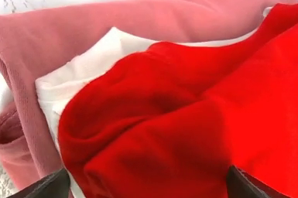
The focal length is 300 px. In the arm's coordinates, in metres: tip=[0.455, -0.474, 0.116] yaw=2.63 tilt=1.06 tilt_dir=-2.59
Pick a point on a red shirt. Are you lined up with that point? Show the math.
Red shirt: at (223, 130)
Going straight down, the gripper lands at: (146, 176)
Offset right in the image: about 0.024 m
Offset up in the image: about 0.023 m
Image right, in the arm's axes = (cos(yaw), sin(yaw)) = (cos(2.63), sin(2.63)) = (-0.872, 0.490)
Image up, in the arm's axes = (-sin(yaw), cos(yaw)) = (-0.490, -0.872)
Move = offset right * image right + offset up * image up = 0.024 * (-0.872, 0.490) + 0.023 * (-0.490, -0.872) = (-0.032, -0.008) m
New position = tip + move = (0.455, -0.474) + (-0.032, -0.008) = (0.423, -0.482) m
Length of the move = sqrt((-0.032)^2 + (-0.008)^2) = 0.033 m
Lined up (within 0.02 m)? 0.033 >= 0.02, so no
